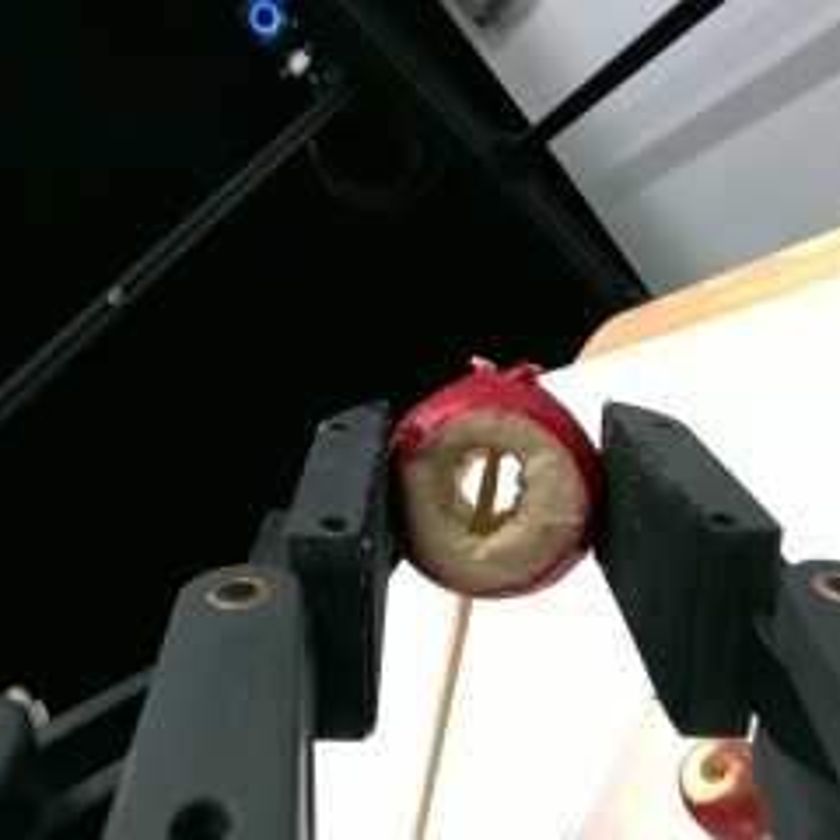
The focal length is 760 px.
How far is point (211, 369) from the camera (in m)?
1.243
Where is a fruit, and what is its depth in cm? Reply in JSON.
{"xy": [495, 428], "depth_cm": 9.6}
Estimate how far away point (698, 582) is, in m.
0.074
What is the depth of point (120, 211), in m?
1.202
